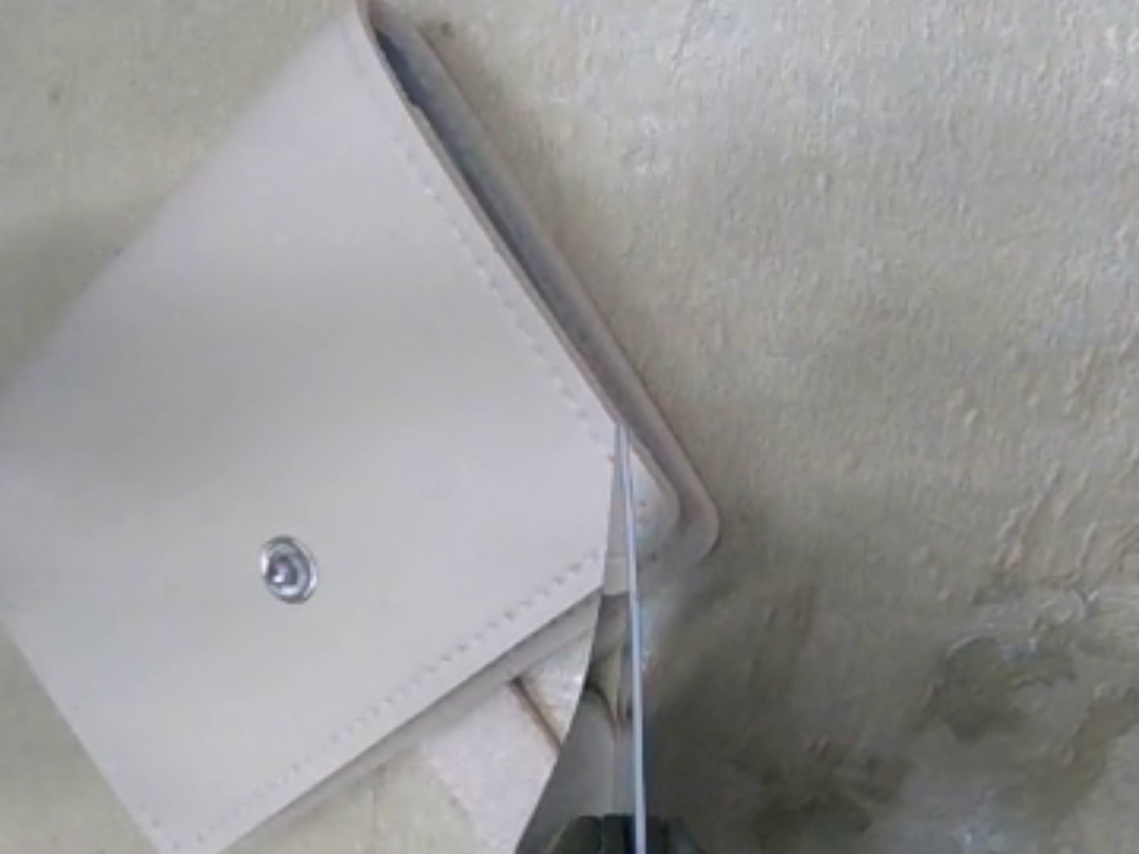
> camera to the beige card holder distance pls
It's 0.170 m away.
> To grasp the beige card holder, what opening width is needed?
About 0.074 m across.
